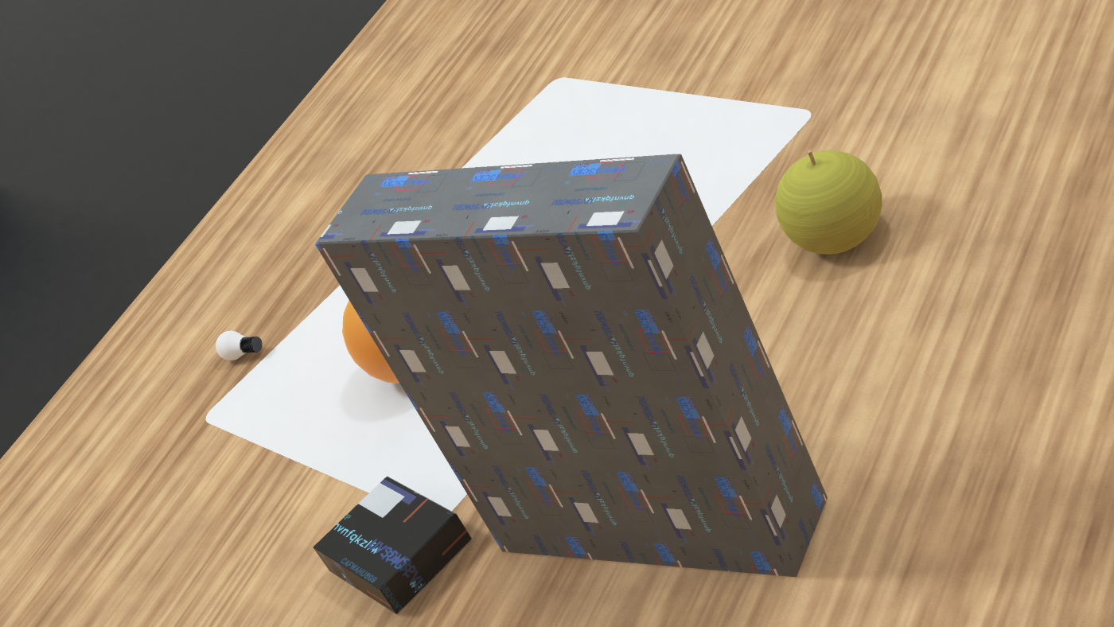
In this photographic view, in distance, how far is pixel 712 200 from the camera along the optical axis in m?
1.16

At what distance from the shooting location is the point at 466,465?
92.2 centimetres

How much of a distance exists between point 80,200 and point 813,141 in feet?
8.42

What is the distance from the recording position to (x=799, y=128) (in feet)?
3.88

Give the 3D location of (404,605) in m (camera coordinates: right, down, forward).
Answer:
(-0.088, 0.169, 0.967)

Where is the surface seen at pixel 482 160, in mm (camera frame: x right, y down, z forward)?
(-59, -121, 1321)

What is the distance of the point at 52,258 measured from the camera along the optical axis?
10.829 feet

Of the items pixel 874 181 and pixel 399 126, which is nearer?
pixel 874 181

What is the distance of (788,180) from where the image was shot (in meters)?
1.04

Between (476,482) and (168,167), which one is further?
(168,167)

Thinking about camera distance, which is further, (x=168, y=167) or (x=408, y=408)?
(x=168, y=167)

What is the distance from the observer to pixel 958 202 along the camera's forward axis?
3.448 ft

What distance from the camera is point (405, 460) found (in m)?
1.07

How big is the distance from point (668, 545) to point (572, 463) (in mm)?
71

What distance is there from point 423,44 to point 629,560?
0.73 m

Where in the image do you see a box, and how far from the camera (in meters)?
[392,543], 0.977 meters

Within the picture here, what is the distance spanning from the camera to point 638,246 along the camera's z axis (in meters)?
0.74

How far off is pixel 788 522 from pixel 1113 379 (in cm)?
19.2
